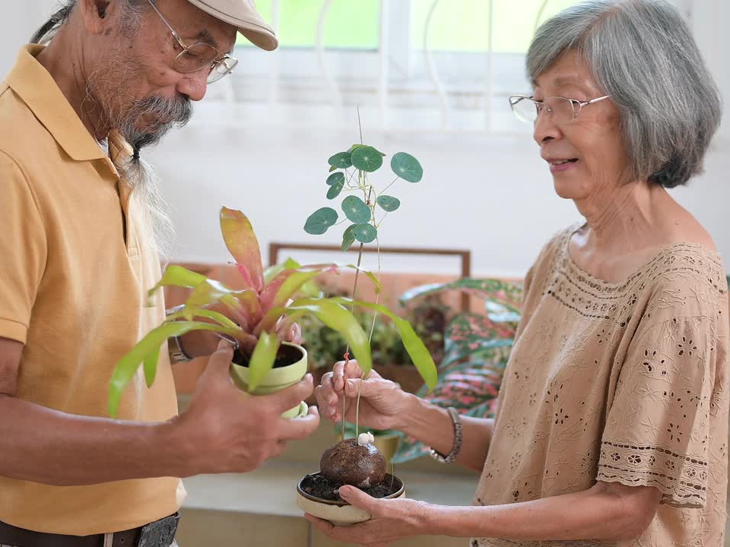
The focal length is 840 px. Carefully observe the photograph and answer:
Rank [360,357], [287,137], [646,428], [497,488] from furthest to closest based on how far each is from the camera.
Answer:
[287,137] > [497,488] > [646,428] > [360,357]

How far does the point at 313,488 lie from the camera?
138 cm

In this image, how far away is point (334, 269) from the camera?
1148mm

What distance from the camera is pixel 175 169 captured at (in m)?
2.98

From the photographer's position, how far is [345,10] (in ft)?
9.83

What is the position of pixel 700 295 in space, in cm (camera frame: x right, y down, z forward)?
(50, 3, 129)

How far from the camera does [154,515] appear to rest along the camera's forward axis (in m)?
1.27

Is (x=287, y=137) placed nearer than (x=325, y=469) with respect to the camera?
No

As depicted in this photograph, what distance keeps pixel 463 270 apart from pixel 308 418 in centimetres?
175

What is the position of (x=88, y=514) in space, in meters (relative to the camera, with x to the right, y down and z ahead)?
(-0.40, 0.35, 1.19)

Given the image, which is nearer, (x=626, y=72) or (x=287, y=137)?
(x=626, y=72)

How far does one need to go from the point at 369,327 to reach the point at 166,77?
150cm

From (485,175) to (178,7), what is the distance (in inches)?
75.6

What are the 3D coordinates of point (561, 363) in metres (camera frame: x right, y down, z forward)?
(0.33, 0.15, 1.43)

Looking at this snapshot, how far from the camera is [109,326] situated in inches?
46.1

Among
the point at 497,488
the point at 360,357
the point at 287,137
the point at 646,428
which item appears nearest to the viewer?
the point at 360,357

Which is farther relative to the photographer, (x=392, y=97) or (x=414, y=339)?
(x=392, y=97)

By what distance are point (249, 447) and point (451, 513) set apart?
1.40 feet

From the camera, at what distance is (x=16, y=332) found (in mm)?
999

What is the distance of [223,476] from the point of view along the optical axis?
103 inches

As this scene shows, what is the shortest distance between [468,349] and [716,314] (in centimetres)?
117

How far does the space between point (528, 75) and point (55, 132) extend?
84 centimetres

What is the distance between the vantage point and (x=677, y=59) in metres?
1.42
